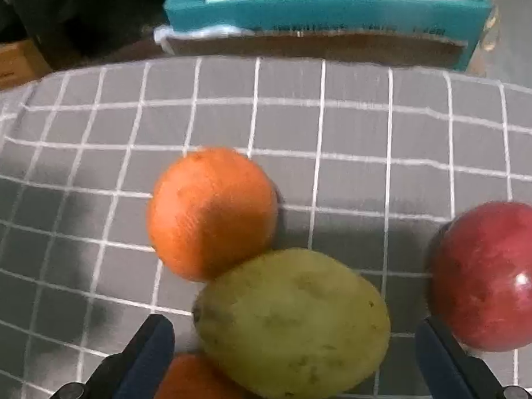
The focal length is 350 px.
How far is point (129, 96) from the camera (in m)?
0.218
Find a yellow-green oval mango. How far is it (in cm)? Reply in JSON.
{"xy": [292, 325], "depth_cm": 11.8}
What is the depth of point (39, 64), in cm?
60.7
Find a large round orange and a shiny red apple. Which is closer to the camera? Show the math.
Large round orange: pixel (212, 214), depth ≈ 14.2 cm
Shiny red apple: pixel (501, 276), depth ≈ 12.1 cm
Depths: 12.1 < 14.2
Closer to the camera: shiny red apple
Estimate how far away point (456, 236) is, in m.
0.149
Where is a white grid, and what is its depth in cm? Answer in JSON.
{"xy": [367, 126], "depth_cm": 20.1}
